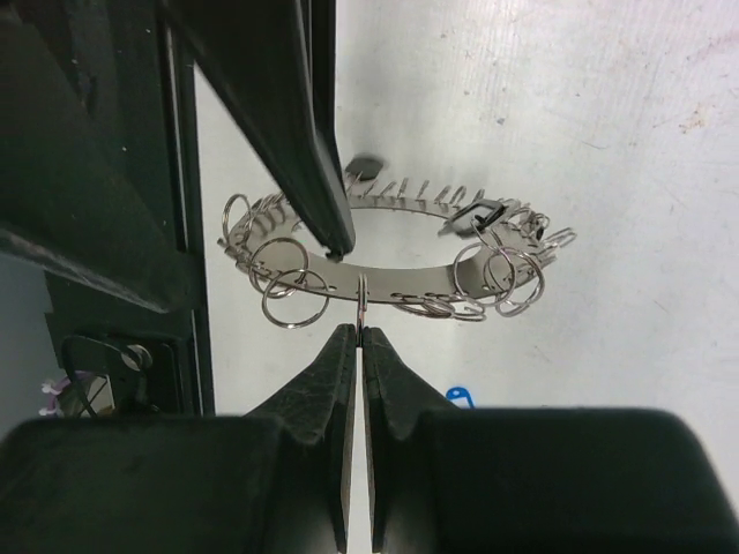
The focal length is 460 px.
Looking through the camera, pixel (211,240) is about 382 mm away.
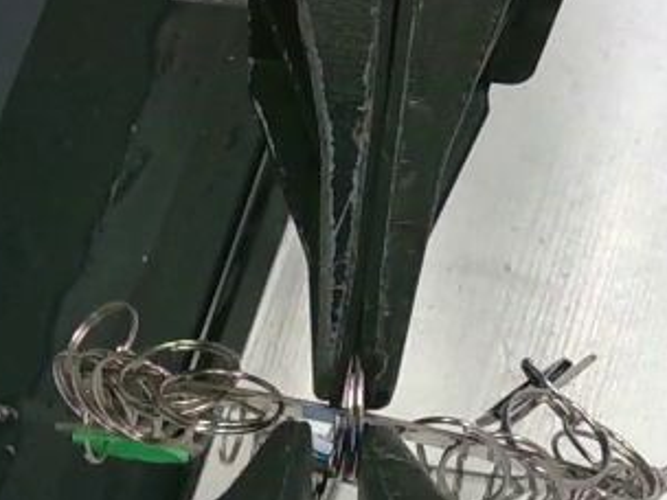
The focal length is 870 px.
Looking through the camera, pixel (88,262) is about 428 mm away.
